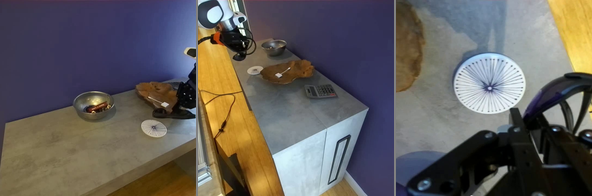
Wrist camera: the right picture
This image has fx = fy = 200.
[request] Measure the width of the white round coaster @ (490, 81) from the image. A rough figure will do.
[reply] 10 cm
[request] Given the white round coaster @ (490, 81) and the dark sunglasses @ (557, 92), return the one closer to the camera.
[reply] the dark sunglasses
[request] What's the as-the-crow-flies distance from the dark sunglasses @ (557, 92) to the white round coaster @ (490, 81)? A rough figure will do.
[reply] 16 cm
